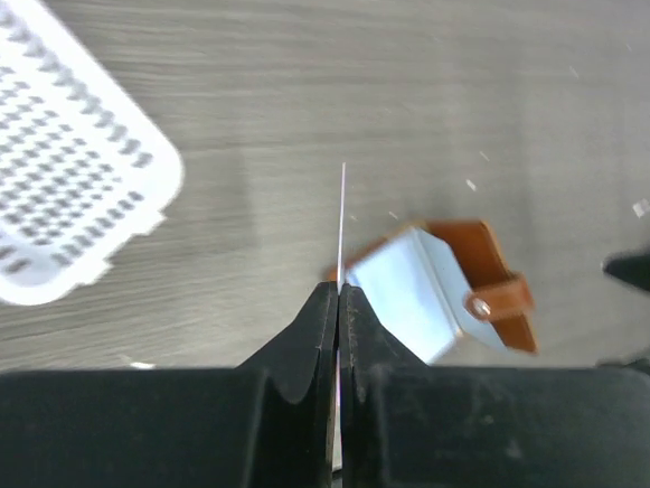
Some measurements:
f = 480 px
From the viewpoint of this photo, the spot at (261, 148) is 31.5 cm away.
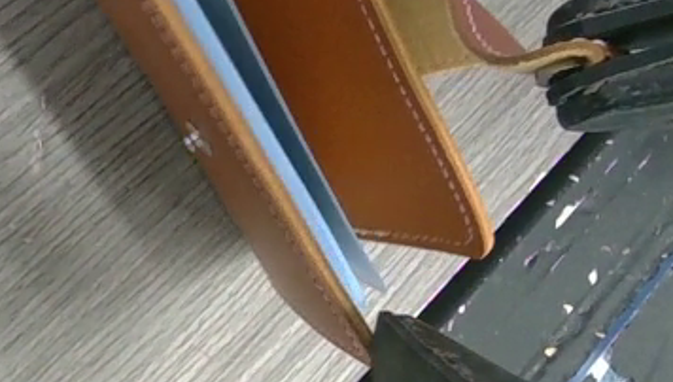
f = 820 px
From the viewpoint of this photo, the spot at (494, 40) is 13.4 cm away.
